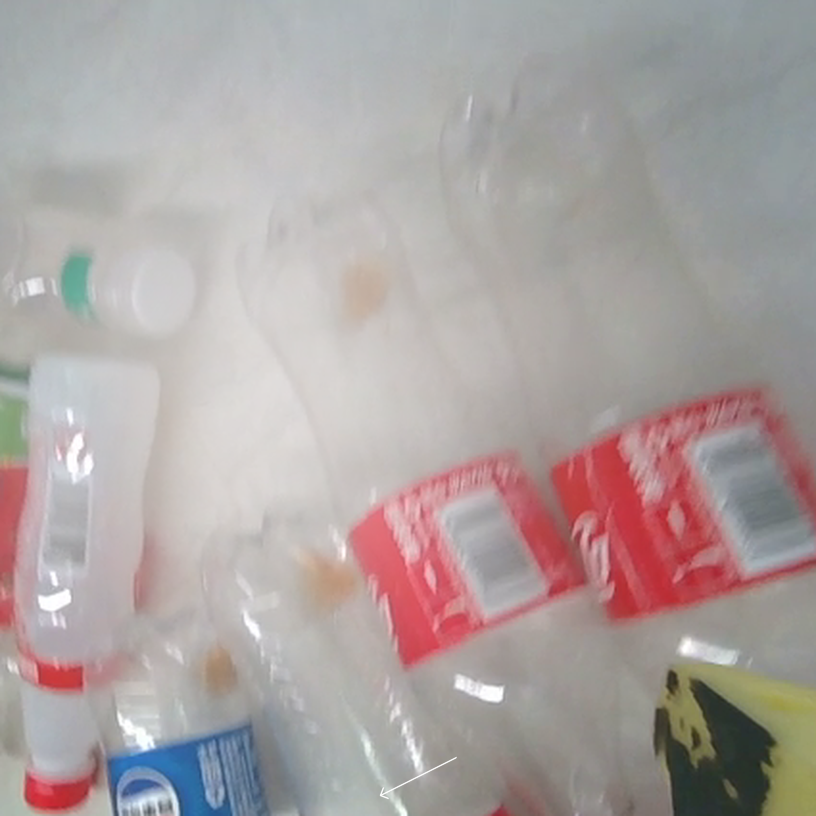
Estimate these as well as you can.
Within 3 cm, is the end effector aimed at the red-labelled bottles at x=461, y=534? no
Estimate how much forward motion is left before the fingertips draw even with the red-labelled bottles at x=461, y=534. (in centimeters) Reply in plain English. Approximately 10.8 cm.
